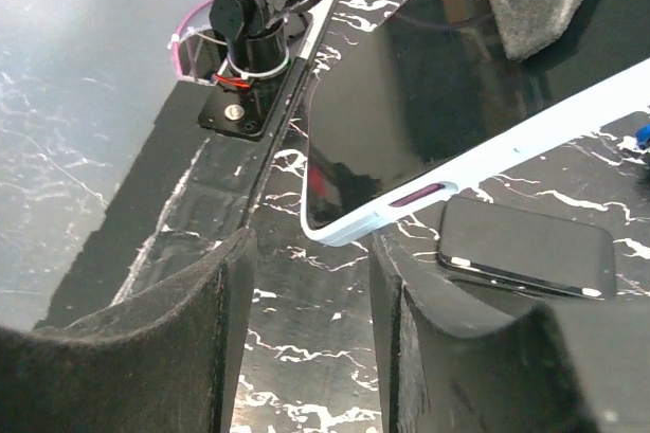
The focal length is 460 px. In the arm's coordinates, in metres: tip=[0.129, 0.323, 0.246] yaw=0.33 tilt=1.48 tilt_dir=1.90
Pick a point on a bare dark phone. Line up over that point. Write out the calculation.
Bare dark phone: pixel (530, 252)
Going straight down, the gripper lands at: (310, 248)
Gap right in the image ≈ 0.185 m
Gap up in the image ≈ 0.103 m
Image right, in the arm's axes = (cos(yaw), sin(yaw)) = (cos(0.33), sin(0.33)) = (0.946, 0.324)
Image up, in the arm's axes = (-sin(yaw), cos(yaw)) = (-0.324, 0.946)
Move = gap right × image right + gap up × image up = 0.185 × (0.946, 0.324) + 0.103 × (-0.324, 0.946) = (0.142, 0.157) m
New position = tip + move = (0.129, 0.323) + (0.142, 0.157) = (0.271, 0.480) m
Distance to move = √(0.142² + 0.157²) = 0.212 m
Lined up before moving (within 0.02 m)? 0.212 ≥ 0.02, so no
